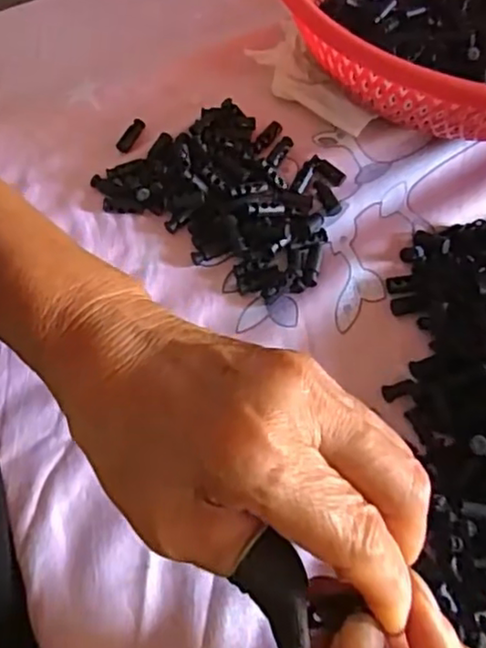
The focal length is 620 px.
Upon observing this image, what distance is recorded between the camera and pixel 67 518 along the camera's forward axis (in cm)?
30.5

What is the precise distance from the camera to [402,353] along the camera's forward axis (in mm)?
342

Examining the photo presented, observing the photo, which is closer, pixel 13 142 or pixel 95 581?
pixel 95 581

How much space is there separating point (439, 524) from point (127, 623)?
0.14 meters

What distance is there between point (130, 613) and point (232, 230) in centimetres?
19.1

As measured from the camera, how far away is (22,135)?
0.39m

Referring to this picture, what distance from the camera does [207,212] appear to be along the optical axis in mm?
361

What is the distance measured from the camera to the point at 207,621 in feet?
0.96

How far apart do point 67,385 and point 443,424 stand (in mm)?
181

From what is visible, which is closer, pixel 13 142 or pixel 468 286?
pixel 468 286

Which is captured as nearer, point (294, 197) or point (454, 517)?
point (454, 517)

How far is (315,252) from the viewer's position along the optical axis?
0.36 meters

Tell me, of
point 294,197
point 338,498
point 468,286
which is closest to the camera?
point 338,498

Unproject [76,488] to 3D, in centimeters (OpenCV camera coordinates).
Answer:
(-7.9, 7.3, 31.0)

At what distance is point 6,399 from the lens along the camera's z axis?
326 mm

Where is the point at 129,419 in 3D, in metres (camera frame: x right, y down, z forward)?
(-0.037, 0.028, 0.210)

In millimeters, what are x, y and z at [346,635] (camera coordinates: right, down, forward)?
(31, 92, 220)

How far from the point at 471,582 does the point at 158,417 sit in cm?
16.6

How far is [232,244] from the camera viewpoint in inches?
14.07

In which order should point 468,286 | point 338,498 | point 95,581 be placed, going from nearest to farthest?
point 338,498
point 95,581
point 468,286

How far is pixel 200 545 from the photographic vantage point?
22.0 cm

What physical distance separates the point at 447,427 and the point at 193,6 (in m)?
0.34

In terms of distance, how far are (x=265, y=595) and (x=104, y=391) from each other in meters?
0.08
